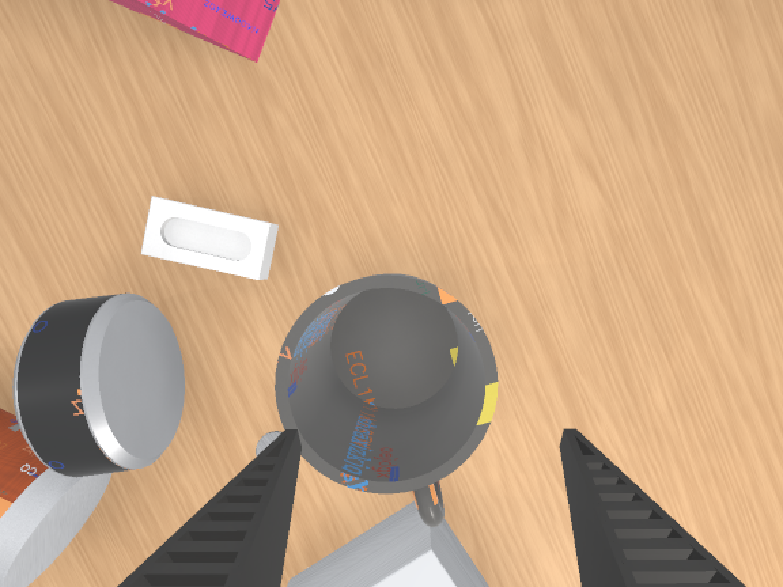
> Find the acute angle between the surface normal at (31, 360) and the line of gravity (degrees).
28
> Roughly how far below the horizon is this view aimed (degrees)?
86
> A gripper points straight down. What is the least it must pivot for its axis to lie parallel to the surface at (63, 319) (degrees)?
36
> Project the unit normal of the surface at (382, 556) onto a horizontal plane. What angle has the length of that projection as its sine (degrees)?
90
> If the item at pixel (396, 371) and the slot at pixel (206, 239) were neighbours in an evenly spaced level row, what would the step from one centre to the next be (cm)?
12
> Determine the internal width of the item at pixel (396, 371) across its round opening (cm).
8
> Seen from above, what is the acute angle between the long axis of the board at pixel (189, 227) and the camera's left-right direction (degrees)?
12
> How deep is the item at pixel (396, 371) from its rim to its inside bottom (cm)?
9
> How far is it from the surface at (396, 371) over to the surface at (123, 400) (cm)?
13
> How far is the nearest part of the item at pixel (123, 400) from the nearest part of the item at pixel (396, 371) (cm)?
8
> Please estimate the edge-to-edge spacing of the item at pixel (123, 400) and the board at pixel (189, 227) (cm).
2
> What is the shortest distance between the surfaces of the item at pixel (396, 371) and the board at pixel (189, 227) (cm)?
4
